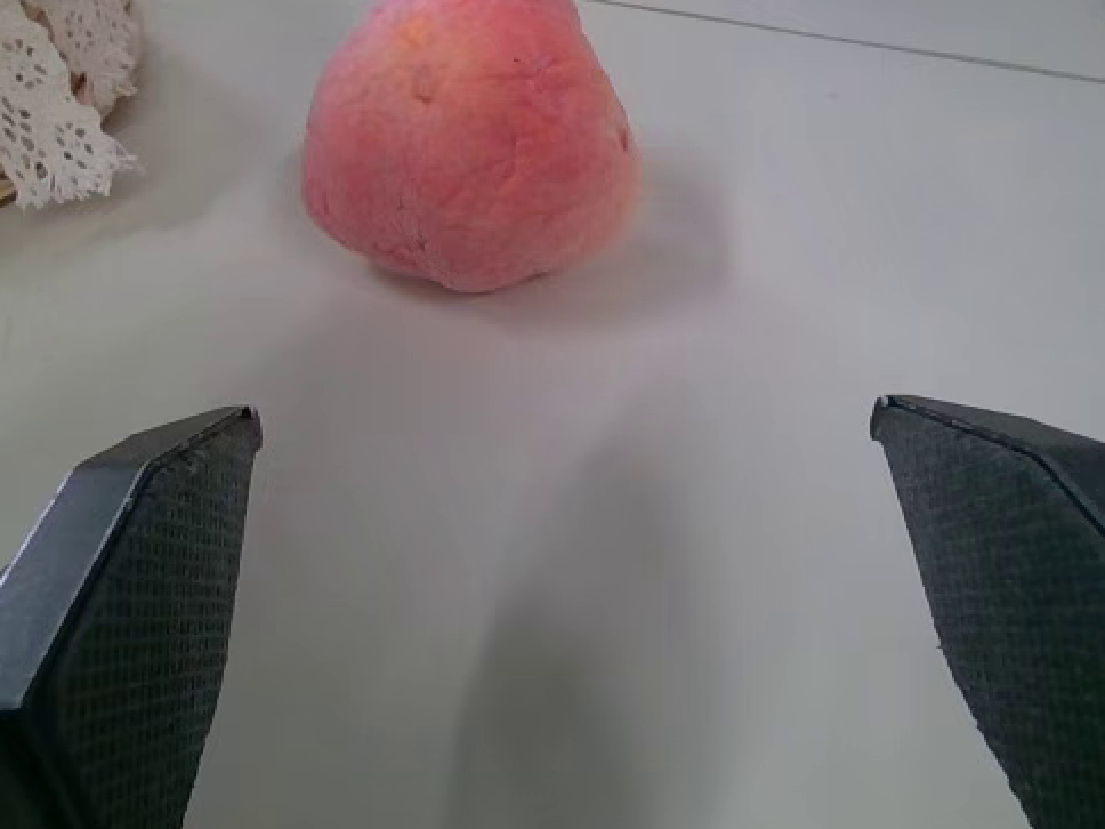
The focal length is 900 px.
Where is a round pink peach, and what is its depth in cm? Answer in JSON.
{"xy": [473, 151], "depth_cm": 16.0}
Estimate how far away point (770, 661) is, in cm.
13.1
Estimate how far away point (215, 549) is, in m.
0.087
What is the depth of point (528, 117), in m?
0.159
